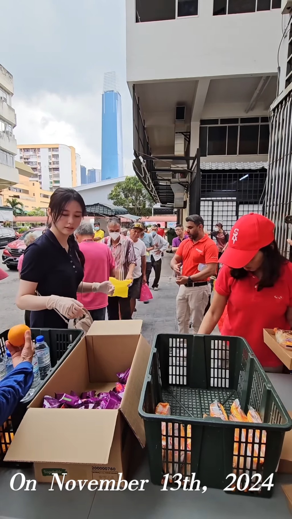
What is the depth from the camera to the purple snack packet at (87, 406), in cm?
112.8
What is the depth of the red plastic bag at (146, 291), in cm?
474.6
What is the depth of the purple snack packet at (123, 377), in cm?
144.1
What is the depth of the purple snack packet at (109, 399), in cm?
114.0
